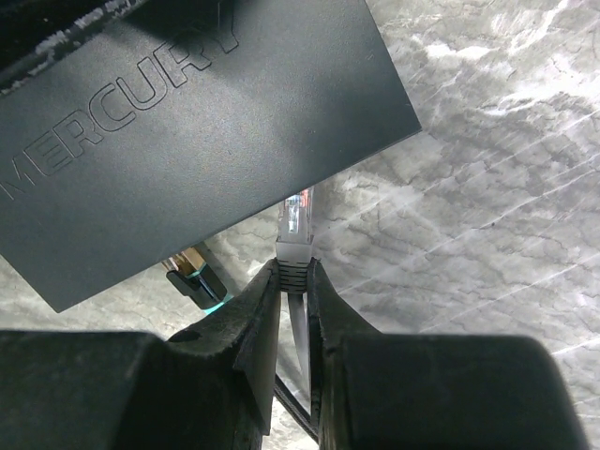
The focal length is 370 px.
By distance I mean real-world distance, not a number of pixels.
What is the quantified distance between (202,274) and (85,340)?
0.377 feet

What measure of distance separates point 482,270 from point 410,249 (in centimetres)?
3.0

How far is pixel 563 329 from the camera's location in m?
0.154

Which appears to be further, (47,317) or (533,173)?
(47,317)

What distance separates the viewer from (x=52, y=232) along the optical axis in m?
0.132

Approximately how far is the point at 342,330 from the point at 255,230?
8.1cm

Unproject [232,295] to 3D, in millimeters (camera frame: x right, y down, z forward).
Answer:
(-34, 33, 166)

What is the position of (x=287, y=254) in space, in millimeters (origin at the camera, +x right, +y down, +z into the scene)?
(-7, 12, 138)

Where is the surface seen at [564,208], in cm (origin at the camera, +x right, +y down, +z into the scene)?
(9.3, -0.5, 13.2)

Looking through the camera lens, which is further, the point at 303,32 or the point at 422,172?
the point at 422,172

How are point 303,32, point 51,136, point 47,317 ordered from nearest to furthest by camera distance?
point 303,32 < point 51,136 < point 47,317

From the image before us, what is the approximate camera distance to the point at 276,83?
0.100 metres

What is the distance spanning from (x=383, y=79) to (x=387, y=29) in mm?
39

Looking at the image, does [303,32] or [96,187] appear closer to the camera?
[303,32]

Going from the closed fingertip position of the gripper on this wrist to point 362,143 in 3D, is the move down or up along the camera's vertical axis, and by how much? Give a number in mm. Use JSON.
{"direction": "up", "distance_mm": 38}

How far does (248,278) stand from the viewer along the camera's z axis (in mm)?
163

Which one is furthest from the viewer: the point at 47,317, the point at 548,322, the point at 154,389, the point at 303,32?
the point at 47,317

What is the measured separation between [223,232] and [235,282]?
0.082ft

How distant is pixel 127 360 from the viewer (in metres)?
0.033

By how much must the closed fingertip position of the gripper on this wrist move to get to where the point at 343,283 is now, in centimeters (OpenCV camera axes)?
(2.1, 0.7, 0.9)

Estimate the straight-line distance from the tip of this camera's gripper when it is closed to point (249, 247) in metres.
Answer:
0.021

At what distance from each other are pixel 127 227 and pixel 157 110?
0.044 m

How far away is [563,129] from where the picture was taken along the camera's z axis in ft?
0.396

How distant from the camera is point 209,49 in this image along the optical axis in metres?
0.098

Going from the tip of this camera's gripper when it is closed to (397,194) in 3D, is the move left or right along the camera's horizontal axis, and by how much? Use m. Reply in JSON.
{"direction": "right", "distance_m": 0.039}

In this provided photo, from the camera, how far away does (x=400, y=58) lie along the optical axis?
0.387 ft

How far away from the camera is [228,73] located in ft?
0.329
